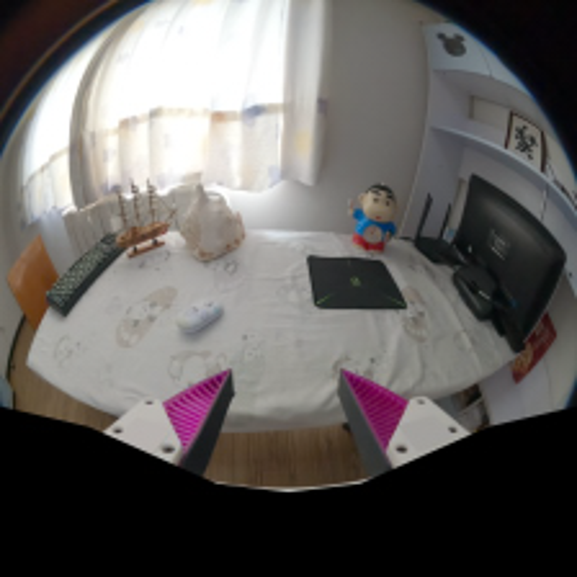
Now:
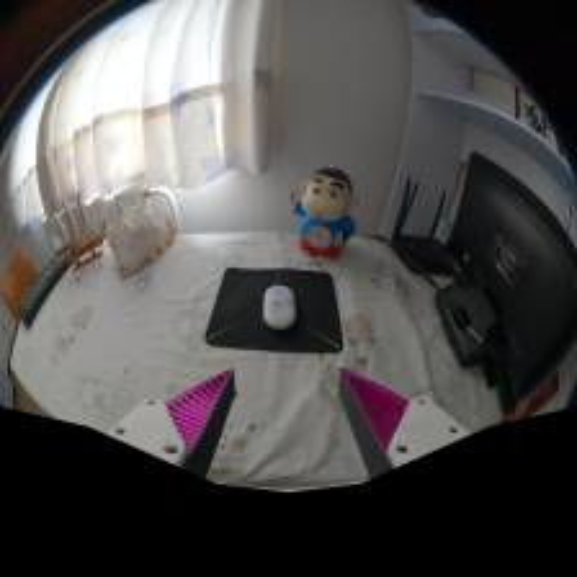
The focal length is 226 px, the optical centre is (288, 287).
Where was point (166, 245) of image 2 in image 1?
[241, 237]
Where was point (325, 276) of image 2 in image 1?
[379, 263]
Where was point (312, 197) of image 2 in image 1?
[372, 204]
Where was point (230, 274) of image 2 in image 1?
[312, 260]
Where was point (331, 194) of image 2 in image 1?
[386, 203]
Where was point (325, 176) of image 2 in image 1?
[380, 190]
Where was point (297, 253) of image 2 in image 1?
[354, 247]
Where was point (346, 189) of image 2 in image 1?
[393, 200]
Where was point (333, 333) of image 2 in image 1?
[398, 297]
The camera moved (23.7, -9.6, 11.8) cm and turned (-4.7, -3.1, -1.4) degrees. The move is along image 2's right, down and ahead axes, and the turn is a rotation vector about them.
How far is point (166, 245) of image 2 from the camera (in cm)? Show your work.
In image 1: (241, 237)
Lens distortion: too large to triangulate
Depth ≈ 55.8 cm
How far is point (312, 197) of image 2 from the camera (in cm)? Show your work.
In image 1: (372, 204)
Lens distortion: too large to triangulate
Depth ≈ 45.0 cm
